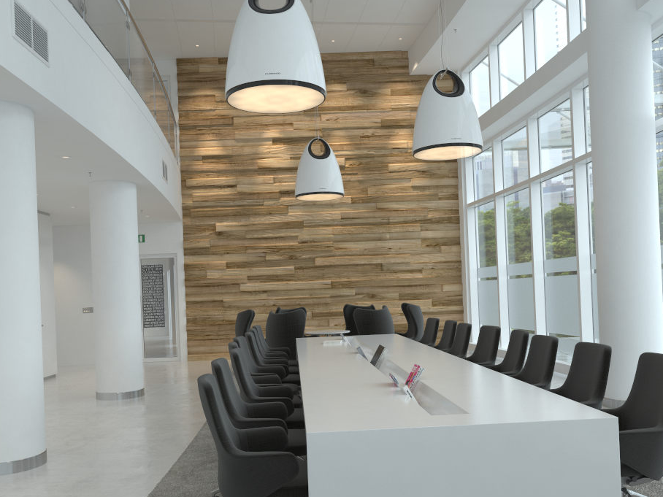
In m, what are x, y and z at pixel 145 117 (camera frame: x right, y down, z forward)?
(-2.65, -1.86, 9.31)

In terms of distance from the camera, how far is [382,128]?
14.6 m

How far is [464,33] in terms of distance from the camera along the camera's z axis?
12468mm

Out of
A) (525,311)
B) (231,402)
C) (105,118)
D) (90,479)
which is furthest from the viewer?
(525,311)

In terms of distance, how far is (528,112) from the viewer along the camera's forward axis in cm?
1111

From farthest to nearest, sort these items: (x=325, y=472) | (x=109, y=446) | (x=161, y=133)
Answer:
(x=161, y=133)
(x=109, y=446)
(x=325, y=472)

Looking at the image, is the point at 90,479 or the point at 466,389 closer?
the point at 466,389

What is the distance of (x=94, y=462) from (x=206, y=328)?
870cm

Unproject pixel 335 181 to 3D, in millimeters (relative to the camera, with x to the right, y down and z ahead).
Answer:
(68, -1154, 11277)

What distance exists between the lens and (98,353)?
29.7ft

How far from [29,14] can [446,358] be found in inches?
179

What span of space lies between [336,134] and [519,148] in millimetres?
4268

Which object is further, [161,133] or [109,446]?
[161,133]

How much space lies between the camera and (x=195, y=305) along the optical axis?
46.7 ft

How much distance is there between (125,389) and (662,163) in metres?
7.51

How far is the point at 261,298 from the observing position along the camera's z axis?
14256 mm

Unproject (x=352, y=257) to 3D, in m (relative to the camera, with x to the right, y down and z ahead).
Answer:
(0.46, 0.20, 14.34)

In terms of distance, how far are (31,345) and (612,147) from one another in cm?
616

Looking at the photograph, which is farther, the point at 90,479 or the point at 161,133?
the point at 161,133

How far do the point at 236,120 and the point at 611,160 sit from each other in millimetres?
9190

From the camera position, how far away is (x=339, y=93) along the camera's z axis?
14638 millimetres

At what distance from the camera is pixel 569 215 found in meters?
10.1

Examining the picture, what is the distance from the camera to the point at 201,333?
14192 millimetres
